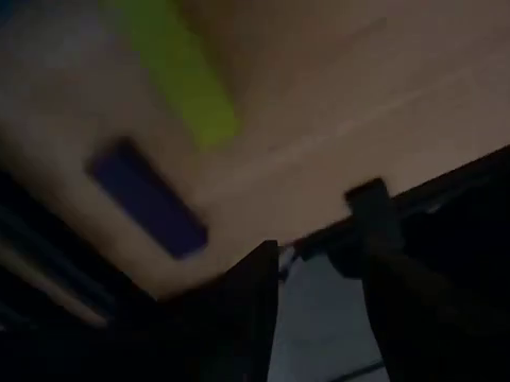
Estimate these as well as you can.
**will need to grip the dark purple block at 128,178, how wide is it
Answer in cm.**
2.9

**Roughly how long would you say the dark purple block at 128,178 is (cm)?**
8.4

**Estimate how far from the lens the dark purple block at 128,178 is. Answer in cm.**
19.6

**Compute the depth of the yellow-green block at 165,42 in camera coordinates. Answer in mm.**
159

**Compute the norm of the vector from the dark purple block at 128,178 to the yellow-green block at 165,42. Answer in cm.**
8.0

